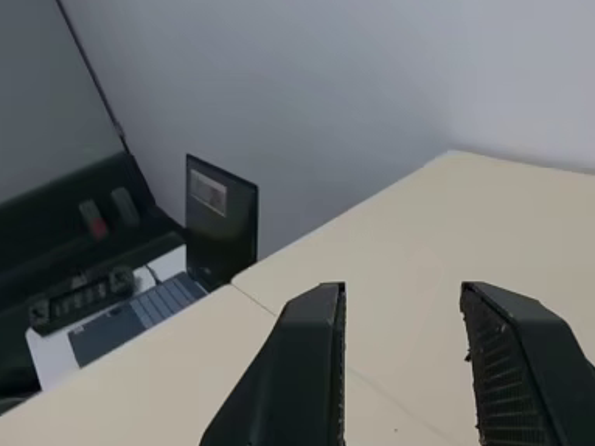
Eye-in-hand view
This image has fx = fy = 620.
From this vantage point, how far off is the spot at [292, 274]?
71.9 centimeters

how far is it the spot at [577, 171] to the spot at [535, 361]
71.9 centimeters

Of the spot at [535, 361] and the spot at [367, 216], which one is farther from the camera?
the spot at [367, 216]

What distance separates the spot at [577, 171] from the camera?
71.2 centimeters

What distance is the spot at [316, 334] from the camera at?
7.4 centimeters

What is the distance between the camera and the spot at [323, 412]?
6.3 centimeters

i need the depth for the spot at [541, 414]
6.3 centimeters

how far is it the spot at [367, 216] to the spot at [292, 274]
13.1 centimeters

